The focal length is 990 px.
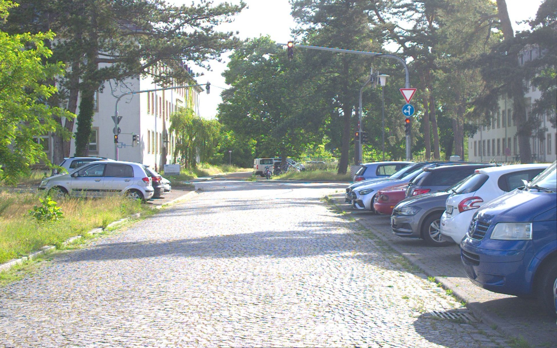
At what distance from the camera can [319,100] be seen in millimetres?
74710

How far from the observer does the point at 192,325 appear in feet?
30.5

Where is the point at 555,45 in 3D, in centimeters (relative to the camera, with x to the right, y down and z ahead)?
(939, -419, 3353)

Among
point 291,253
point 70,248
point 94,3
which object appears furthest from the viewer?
point 94,3

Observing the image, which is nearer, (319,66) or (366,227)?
(366,227)

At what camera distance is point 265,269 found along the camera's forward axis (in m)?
13.9

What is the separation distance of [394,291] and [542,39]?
76.9 feet

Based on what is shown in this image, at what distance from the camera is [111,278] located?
13006mm

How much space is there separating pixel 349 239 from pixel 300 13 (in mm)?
57554

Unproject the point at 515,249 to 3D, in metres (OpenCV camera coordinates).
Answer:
(2.34, 0.77, 9.76)

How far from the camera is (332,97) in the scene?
73735mm

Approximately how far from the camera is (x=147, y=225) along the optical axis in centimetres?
2378

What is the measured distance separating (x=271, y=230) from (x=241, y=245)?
4.26 m

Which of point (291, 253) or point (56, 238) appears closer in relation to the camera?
point (291, 253)

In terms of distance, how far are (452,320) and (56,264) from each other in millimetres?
7145

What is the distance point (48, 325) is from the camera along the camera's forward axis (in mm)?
9424

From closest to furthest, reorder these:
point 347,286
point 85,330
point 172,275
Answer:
point 85,330, point 347,286, point 172,275

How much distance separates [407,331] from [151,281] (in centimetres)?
414

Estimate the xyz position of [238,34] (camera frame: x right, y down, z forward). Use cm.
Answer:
(-200, -698, 5153)

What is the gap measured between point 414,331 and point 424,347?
2.57 feet

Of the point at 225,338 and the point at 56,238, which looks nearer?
the point at 225,338

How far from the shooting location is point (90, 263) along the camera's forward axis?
14984mm

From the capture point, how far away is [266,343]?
8340 millimetres
